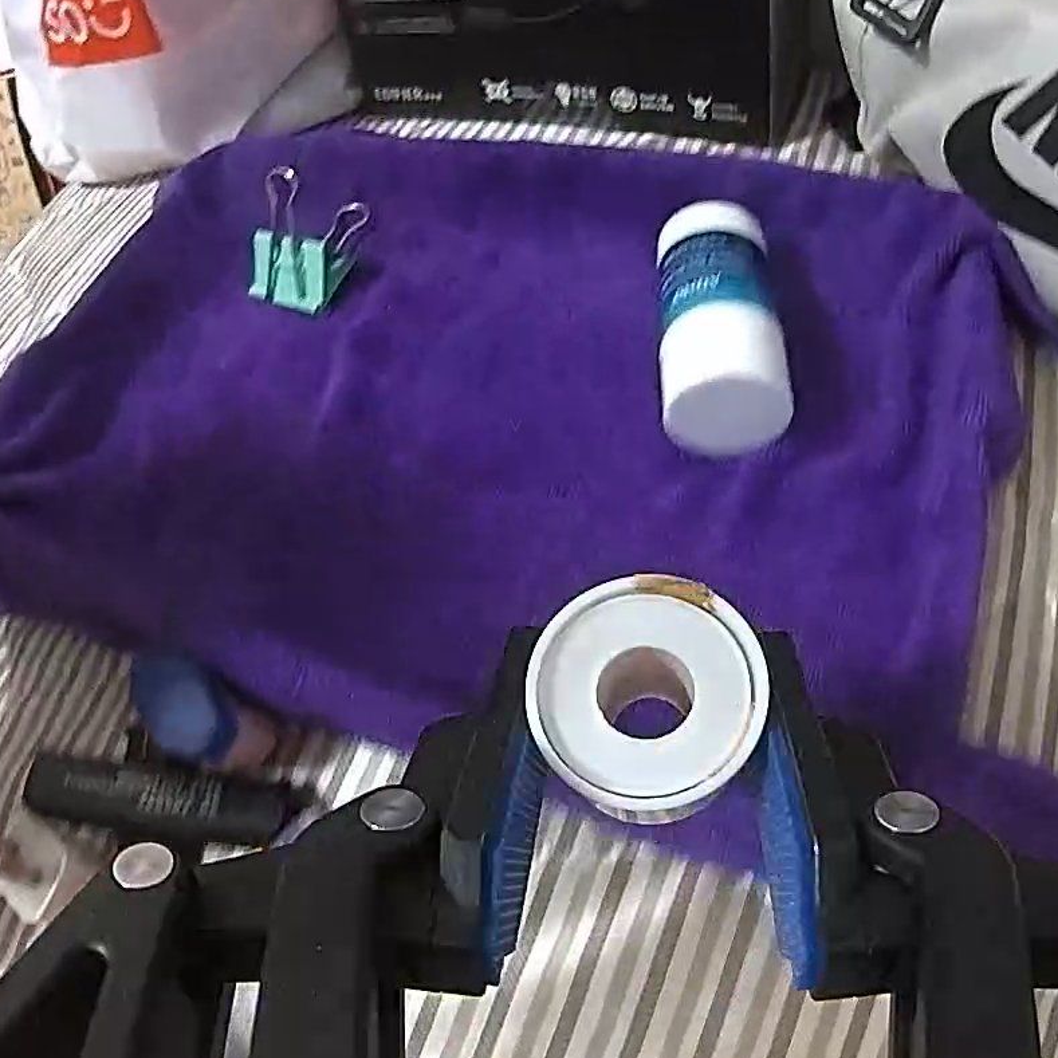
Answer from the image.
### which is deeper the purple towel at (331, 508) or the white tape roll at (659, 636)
The purple towel

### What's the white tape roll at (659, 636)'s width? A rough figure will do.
3 centimeters

